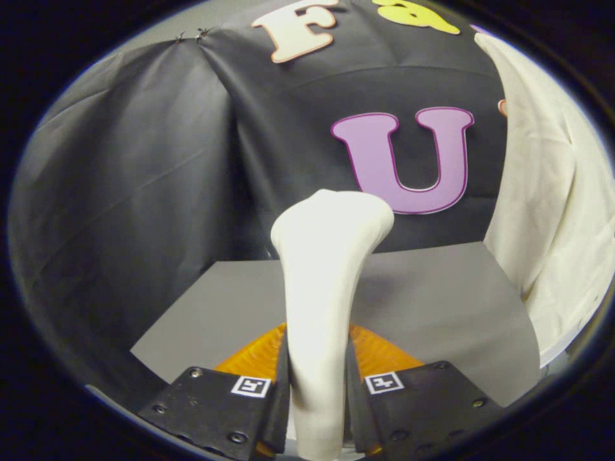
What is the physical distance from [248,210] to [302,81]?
0.401 meters

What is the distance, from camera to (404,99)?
1.059 ft

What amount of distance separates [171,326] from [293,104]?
1.852 ft

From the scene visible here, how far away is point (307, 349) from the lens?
9.6 centimetres

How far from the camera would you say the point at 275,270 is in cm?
37.4

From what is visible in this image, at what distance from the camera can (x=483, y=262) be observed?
0.226 meters

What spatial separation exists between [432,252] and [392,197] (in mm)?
234

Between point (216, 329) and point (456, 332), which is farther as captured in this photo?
point (216, 329)

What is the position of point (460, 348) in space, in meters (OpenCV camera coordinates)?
(0.143, 0.127, 0.126)

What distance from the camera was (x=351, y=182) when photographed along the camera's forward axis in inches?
19.64

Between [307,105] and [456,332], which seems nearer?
[456,332]

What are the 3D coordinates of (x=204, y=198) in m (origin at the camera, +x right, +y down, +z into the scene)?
(-0.248, -0.089, 0.456)

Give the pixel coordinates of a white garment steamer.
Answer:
(325, 269)

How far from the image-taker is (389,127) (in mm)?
378

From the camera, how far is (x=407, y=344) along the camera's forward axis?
158 millimetres

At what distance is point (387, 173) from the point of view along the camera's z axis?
1.479 ft

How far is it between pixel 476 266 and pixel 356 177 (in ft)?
1.164

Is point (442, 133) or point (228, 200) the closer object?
point (442, 133)
